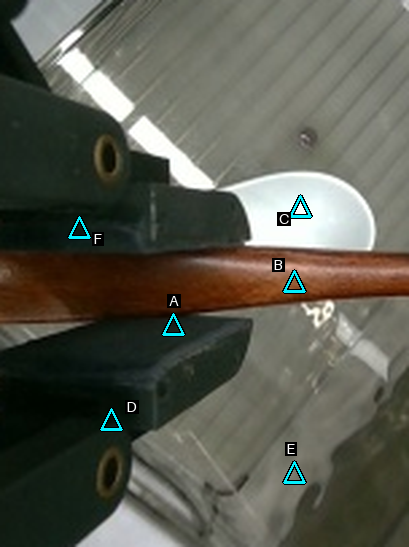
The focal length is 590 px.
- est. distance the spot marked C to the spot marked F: 0.148 m.
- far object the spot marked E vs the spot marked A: The spot marked E.
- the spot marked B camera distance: 0.097 m.
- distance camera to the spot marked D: 0.072 m.
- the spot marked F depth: 0.074 m.
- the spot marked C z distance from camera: 0.211 m.
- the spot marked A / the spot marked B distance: 0.021 m.
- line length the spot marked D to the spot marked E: 0.189 m.
